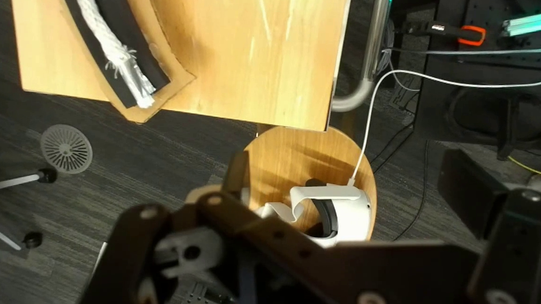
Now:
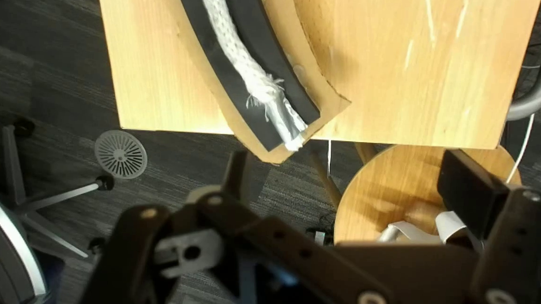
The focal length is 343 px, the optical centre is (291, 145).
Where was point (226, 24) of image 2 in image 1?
[87, 3]
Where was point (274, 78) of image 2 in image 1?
[129, 48]
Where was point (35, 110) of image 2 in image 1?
out of view
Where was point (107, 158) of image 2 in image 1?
[53, 151]
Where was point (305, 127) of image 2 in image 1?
[153, 89]
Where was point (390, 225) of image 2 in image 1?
[266, 204]
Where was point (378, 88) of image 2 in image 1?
[230, 73]
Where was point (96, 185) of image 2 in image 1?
[36, 176]
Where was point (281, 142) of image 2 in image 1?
[134, 100]
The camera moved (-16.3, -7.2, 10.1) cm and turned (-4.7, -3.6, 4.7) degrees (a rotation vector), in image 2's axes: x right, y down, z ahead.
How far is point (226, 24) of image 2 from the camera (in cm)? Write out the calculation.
Same point in image 1: (87, 3)
Lens distortion: small
With the camera's turn undone = (87, 3) rotated by (4.7, 3.6, -4.7) degrees = (97, -9)
Shift in x = 97 - 226 = -129 px
Pixels from centre = 97 - 291 = -194 px
Depth = (focal length * move right - pixels from centre * move ahead) / shift = (343 * (-16.3) - (-194) * 10.1) / (-129) = (-5590.9 - (-1959.4)) / (-129) = -3631.5 / (-129) = 28.2 cm
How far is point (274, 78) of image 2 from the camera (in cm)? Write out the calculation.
Same point in image 1: (129, 48)
Lens distortion: small
With the camera's turn undone = (129, 48) rotated by (4.7, 3.6, -4.7) degrees = (143, 33)
Shift in x = 143 - 274 = -131 px
Pixels from centre = 143 - 291 = -148 px
Depth = (focal length * move right - pixels from centre * move ahead) / shift = (343 * (-16.3) - (-148) * 10.1) / (-131) = (-5590.9 - (-1494.8)) / (-131) = -4096.1 / (-131) = 31.3 cm
